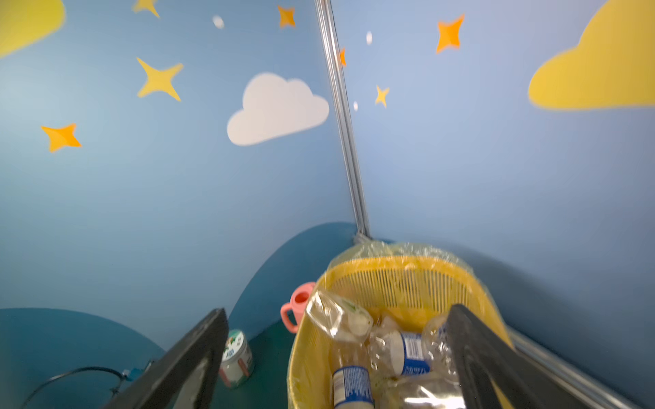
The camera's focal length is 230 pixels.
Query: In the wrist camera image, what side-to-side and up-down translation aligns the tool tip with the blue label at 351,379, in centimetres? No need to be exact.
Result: To line the gripper up with the blue label at 351,379, it should move 3 cm right and 29 cm down.
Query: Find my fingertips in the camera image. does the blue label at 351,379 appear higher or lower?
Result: In the camera image, the blue label at 351,379 appears lower than the fingertips.
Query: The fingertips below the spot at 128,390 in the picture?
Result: No.
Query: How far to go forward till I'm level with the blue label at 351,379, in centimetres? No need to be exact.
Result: The forward offset of the blue label at 351,379 from the gripper's fingertips along the tool axis is 12 cm.
